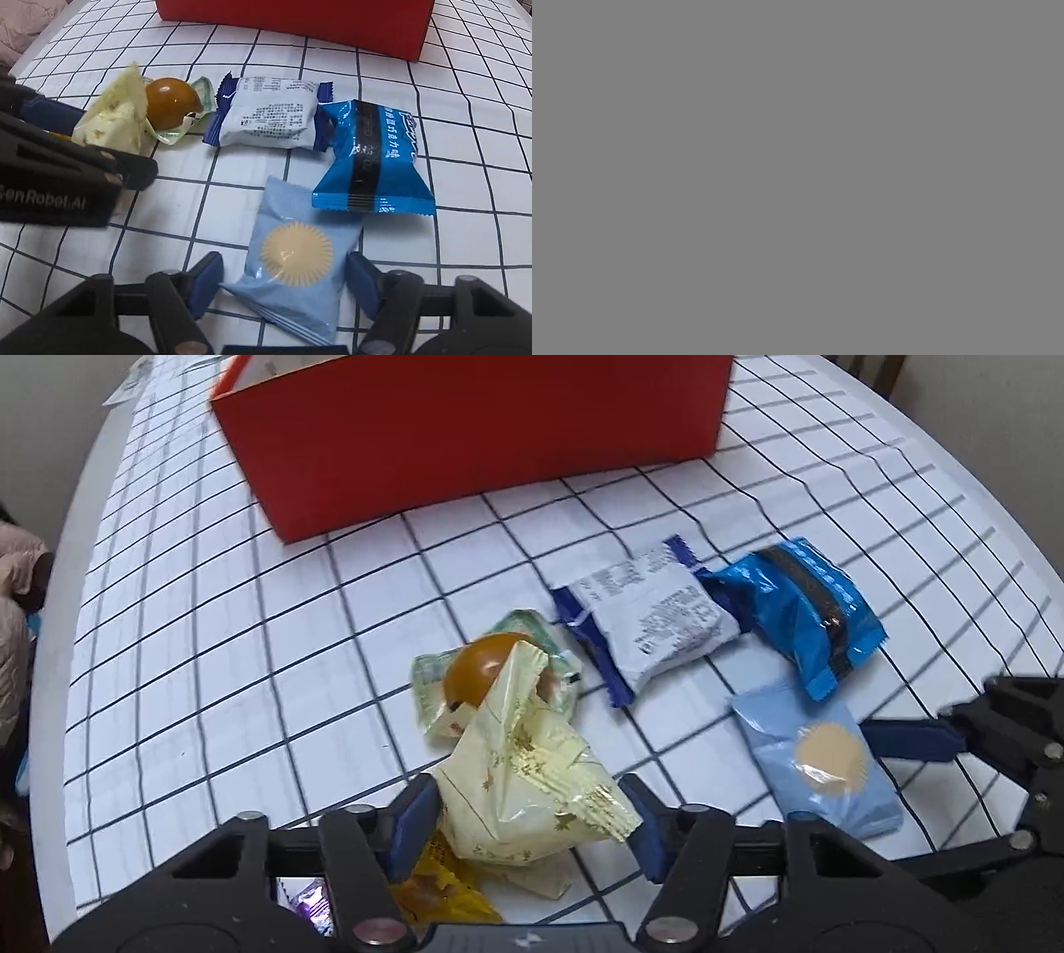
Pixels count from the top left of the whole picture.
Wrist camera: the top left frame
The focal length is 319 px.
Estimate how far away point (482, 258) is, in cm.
16.7
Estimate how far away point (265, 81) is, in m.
0.222
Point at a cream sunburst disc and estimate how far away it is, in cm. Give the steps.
Position in the image: (297, 255)
Endpoints: (262, 243), (331, 265)
Size in pixels = sqrt((331 - 262)**2 + (265 - 243)**2) = 72 px
Actual size ~ 3.3 cm
Depth = focal length * actual size / size in pixels = 319 * 3.3 / 72 = 14.6 cm
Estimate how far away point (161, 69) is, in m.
0.261
